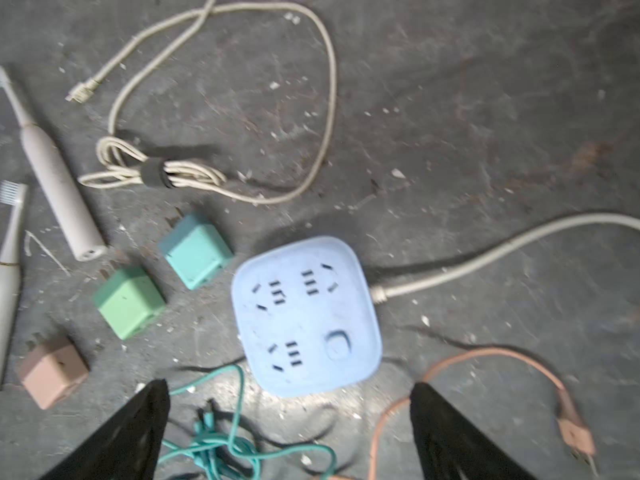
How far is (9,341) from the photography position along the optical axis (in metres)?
0.248

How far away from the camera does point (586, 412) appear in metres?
0.202

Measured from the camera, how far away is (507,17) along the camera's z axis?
0.207 metres

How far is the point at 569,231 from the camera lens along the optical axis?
0.203 meters

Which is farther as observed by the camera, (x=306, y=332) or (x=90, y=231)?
(x=90, y=231)

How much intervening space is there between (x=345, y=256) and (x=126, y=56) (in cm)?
26.6

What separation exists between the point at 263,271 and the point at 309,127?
0.377ft

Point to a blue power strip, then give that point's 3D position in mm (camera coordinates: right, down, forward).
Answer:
(307, 316), at (-10, 50, 188)

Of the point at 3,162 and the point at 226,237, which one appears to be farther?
the point at 3,162

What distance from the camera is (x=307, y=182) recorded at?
0.705 feet

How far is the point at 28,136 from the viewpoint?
0.741 ft

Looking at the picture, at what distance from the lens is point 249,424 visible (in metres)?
0.223

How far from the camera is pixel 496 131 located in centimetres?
20.7

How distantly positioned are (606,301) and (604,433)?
0.270ft

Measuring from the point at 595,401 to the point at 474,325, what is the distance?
3.33 inches

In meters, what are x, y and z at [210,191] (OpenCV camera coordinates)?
(-0.097, -0.040, 0.227)

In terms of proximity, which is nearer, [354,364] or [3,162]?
[354,364]

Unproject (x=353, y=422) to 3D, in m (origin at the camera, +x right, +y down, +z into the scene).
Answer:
(0.025, 0.134, 0.215)
